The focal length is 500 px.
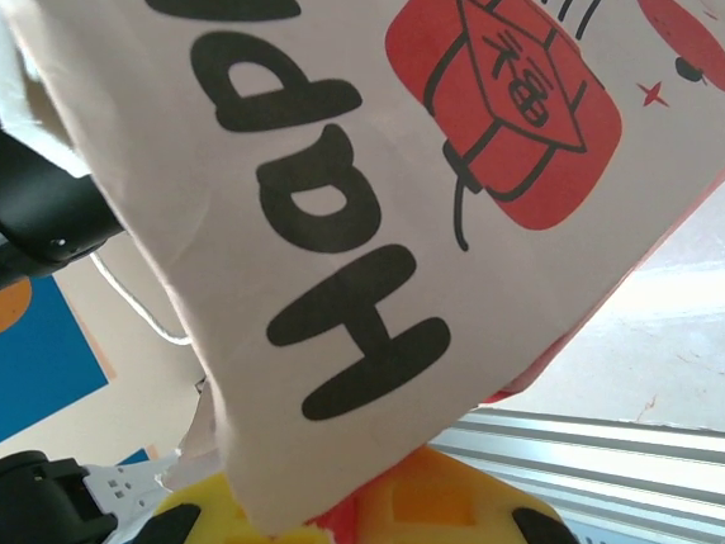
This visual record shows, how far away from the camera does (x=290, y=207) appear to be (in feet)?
0.222

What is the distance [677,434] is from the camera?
29.5 cm

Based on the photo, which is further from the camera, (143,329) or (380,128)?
(143,329)

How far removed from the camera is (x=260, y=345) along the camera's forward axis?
63mm

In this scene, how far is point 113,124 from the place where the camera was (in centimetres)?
6.0

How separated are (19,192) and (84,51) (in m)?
0.085

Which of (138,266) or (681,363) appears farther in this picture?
(138,266)

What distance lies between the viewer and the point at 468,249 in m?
0.077

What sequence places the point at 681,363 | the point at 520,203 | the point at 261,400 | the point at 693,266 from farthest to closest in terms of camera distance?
the point at 681,363
the point at 693,266
the point at 520,203
the point at 261,400

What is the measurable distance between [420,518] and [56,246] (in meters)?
0.123

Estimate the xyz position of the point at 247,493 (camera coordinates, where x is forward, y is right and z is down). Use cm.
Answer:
(6.0, -1.4, 2.7)

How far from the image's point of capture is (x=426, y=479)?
72 mm

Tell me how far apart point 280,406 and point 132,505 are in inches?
15.99

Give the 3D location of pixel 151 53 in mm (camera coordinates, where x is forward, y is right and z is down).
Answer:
(63, -27, -28)

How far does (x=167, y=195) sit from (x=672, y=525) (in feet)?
1.262

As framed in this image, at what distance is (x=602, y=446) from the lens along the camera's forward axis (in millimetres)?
336

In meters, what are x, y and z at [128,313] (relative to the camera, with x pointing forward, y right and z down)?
(0.840, -0.401, 0.072)

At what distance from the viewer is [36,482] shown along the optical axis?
0.332 metres

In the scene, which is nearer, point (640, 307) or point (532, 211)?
point (532, 211)

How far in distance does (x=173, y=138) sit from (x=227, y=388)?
0.107 feet

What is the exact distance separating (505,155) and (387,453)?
0.052m

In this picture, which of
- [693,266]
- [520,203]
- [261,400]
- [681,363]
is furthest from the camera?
[681,363]

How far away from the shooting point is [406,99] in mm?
79
